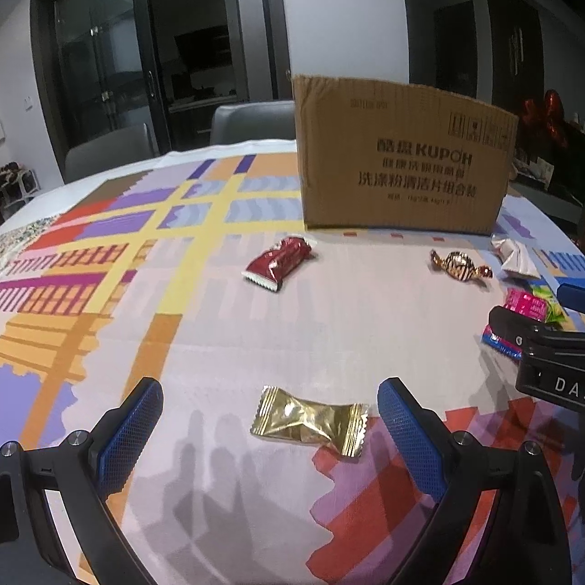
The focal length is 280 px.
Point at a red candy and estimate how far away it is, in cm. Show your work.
Location: (280, 262)
Endpoints: (266, 250), (291, 273)
Size in the image = √((291 − 266)² + (273 − 250)²) = 34 px
Physical size ≈ 2.7 cm
Distance from the camera = focal length × physical size / size in the image = 280 × 2.7 / 34 = 22.2 cm
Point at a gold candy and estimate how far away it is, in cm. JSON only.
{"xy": [310, 419], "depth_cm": 13.3}
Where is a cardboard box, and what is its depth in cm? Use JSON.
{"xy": [403, 159], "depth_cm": 21.0}
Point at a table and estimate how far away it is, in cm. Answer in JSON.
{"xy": [46, 275], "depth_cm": 27.9}
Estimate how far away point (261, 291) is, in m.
0.217
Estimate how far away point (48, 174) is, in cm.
137.9
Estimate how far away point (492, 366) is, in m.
0.144
